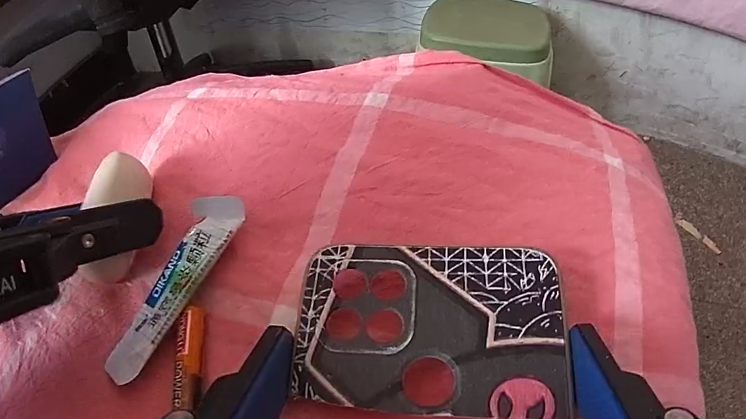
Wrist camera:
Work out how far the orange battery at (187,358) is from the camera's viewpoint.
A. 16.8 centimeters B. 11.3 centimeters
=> B
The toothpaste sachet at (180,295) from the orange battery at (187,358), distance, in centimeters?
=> 2.3 centimeters
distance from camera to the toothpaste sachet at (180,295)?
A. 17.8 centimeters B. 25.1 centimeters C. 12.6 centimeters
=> C
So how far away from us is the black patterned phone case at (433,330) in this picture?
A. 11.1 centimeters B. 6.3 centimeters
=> A
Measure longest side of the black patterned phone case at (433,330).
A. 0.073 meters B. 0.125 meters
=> A
